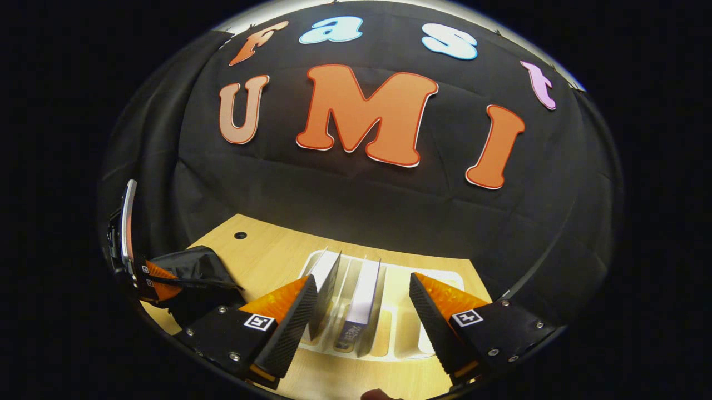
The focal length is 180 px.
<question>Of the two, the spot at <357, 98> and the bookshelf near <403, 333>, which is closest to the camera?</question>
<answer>The bookshelf near <403, 333></answer>
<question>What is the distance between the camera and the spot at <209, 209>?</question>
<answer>74.8 cm</answer>
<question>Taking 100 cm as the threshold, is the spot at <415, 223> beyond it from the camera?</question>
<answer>No</answer>
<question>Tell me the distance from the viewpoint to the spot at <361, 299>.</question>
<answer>19.5 cm</answer>
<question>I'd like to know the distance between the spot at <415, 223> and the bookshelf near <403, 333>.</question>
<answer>39.3 cm</answer>
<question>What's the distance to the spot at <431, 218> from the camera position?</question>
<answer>54.9 cm</answer>
